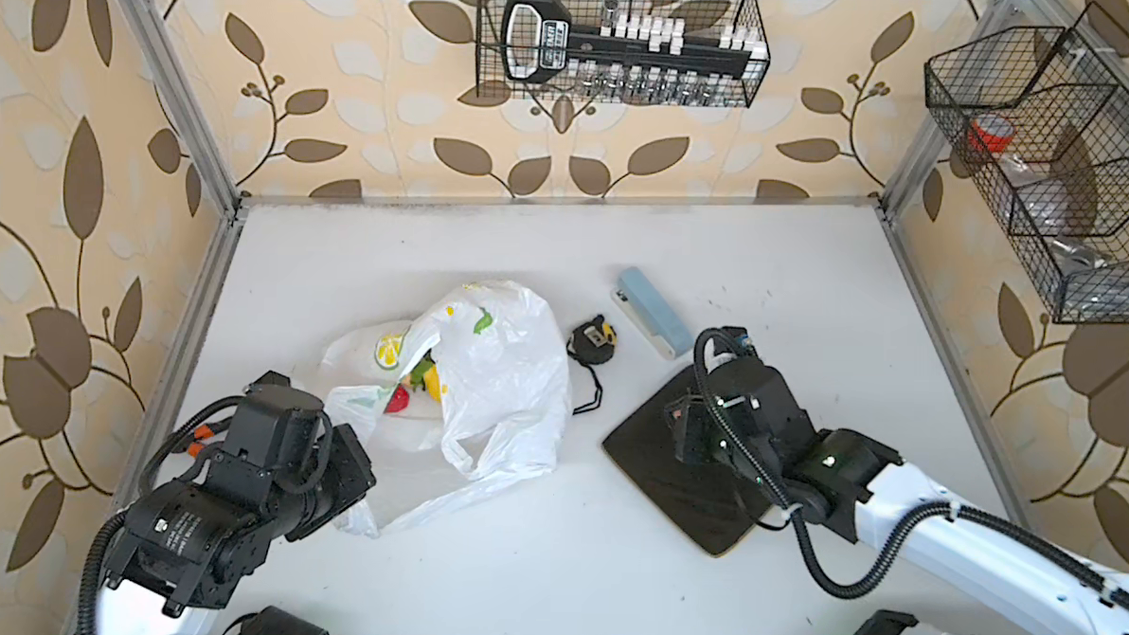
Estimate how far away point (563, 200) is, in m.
1.26
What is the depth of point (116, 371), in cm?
95.1
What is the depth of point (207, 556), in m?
0.45
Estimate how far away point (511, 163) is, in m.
1.21
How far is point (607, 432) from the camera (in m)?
0.94
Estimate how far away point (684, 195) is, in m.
1.25
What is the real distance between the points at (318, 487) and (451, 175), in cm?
72.2
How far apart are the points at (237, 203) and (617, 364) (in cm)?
74.2
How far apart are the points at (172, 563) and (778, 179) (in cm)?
109.9
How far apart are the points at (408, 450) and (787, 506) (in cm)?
52.7
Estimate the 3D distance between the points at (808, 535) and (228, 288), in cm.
91.2
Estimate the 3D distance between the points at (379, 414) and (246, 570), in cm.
25.8
